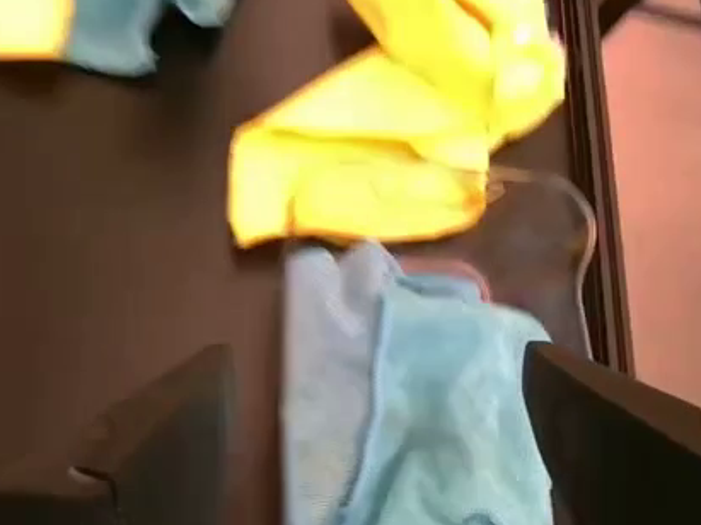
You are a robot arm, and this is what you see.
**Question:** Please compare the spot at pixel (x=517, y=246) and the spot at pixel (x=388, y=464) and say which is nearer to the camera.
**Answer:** The spot at pixel (x=388, y=464) is in front.

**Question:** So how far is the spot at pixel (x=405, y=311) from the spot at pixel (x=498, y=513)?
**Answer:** 10.7 centimetres or so.

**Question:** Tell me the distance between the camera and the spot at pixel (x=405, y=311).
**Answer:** 29.0 centimetres from the camera.

